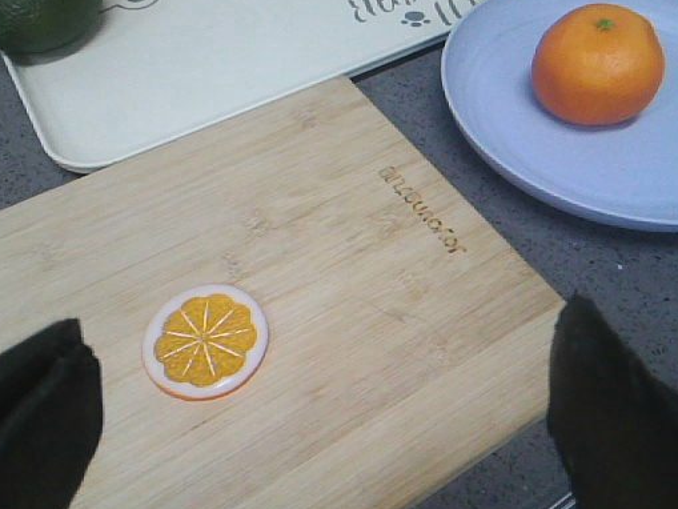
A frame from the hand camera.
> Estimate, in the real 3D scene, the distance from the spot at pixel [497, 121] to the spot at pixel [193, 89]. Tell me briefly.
201 millimeters
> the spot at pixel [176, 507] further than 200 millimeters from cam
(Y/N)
Y
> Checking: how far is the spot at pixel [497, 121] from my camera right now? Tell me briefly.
Around 409 millimeters.
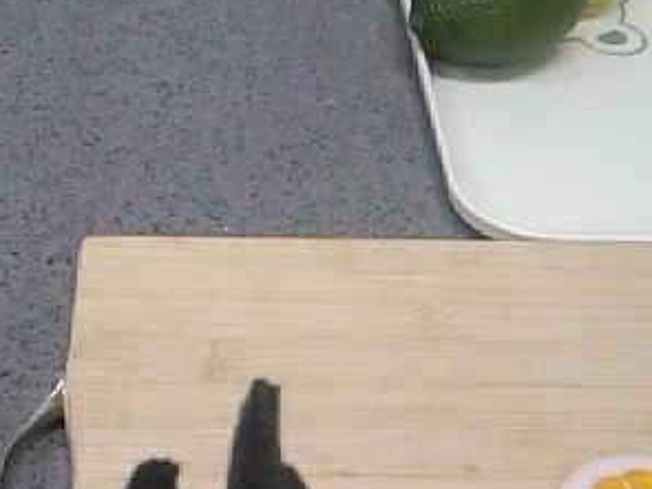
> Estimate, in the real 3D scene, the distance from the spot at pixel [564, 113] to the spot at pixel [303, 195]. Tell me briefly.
140 millimeters
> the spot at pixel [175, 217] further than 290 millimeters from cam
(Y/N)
Y
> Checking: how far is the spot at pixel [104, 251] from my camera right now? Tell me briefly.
Around 388 millimeters.
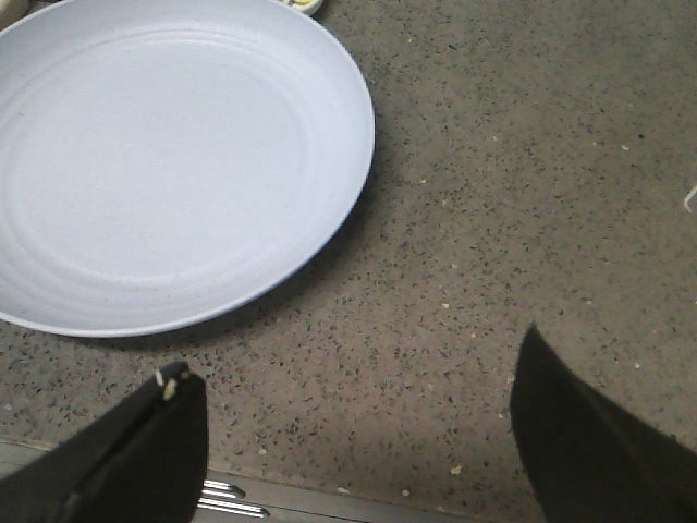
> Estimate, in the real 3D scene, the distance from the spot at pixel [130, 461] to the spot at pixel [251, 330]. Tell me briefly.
164 millimeters
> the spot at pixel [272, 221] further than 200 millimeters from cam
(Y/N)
Y
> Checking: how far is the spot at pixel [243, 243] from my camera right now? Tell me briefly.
Around 265 millimeters.
